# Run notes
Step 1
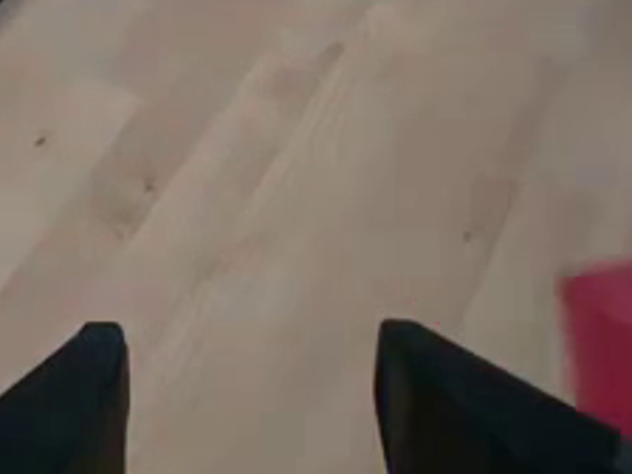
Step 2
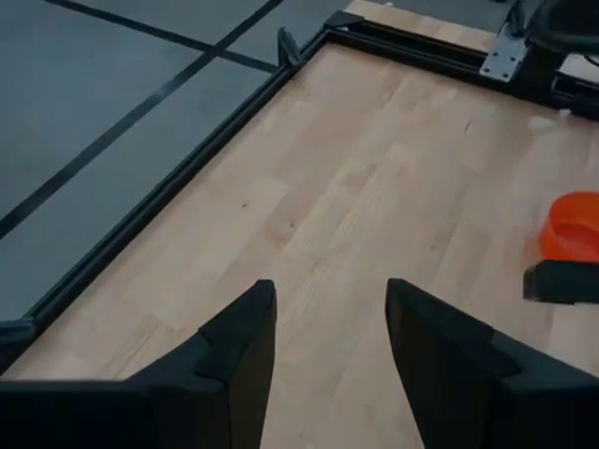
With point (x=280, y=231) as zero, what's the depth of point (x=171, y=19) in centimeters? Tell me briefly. Roughly 190.1 cm.
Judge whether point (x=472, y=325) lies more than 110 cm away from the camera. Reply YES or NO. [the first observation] NO
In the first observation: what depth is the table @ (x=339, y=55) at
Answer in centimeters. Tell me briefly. About 59.3 cm from the camera.
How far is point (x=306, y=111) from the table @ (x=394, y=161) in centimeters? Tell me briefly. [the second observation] 17.2 cm
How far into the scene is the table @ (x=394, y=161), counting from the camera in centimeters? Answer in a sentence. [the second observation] It's 59.6 cm away.
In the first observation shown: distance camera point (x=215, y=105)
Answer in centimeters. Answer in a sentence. Point (x=215, y=105) sits about 55.5 cm away.
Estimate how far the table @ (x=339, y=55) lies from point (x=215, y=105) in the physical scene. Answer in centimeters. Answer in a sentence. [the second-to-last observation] My estimate is 9.2 cm.
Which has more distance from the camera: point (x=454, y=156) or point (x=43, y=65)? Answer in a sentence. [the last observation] Point (x=43, y=65) is further.
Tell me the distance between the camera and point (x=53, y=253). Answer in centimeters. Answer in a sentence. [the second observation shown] The depth is 140.2 cm.
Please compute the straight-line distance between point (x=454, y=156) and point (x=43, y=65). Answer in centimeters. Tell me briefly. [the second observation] Roughly 231.5 cm.
